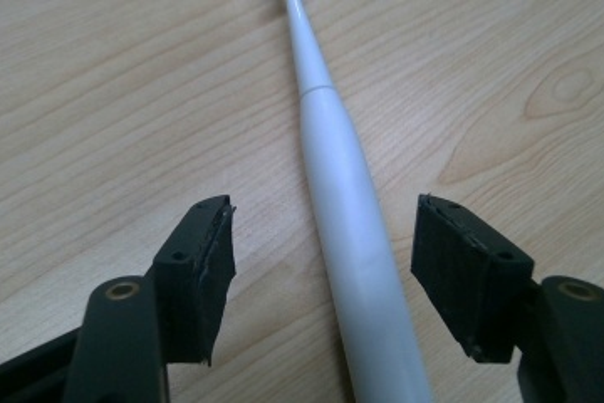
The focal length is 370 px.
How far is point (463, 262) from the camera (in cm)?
7.8
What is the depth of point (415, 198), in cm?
15.5
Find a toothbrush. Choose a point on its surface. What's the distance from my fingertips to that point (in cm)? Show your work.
Where the fingertips would meet: pixel (316, 225), depth ~ 11.4 cm
Toothbrush: pixel (385, 363), depth ~ 11.6 cm
Forward = object depth - fingertip depth = 11.6 - 11.4 = 0.2 cm
Right of the fingertips ~ 2.2 cm
Down from the fingertips ~ 4.4 cm
Total distance = sqrt(forward**2 + right**2 + down**2) = sqrt(0.2**2 + 2.2**2 + 4.4**2) = 4.9 cm
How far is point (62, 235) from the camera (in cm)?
14.4
